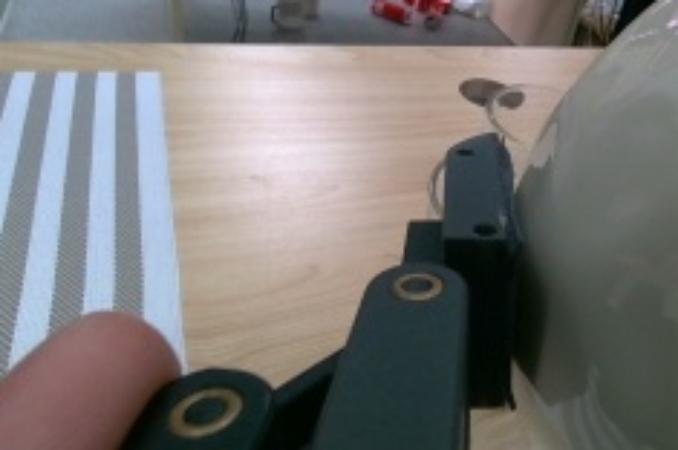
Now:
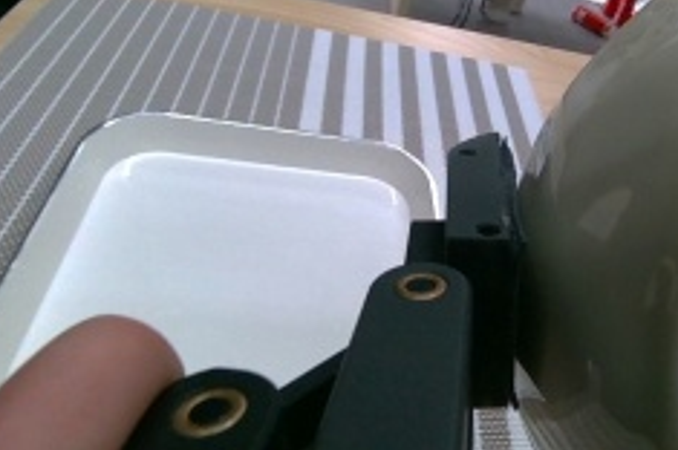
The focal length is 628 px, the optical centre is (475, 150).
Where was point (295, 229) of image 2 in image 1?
out of view
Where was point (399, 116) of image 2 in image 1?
out of view
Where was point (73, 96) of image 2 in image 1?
out of view
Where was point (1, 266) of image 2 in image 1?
out of view
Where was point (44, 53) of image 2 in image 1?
out of view
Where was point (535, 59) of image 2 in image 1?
[175, 59]
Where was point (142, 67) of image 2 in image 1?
out of view
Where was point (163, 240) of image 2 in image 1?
out of view
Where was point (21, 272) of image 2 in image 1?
out of view
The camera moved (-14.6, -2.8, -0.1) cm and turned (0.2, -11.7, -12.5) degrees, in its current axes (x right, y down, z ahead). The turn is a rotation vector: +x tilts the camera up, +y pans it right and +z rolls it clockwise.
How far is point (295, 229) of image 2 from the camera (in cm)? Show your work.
Same point in image 1: out of view, so can't triangulate
Estimated depth ≈ 27.7 cm
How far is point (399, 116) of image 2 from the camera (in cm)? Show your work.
Same point in image 1: out of view, so can't triangulate
Estimated depth ≈ 36.7 cm
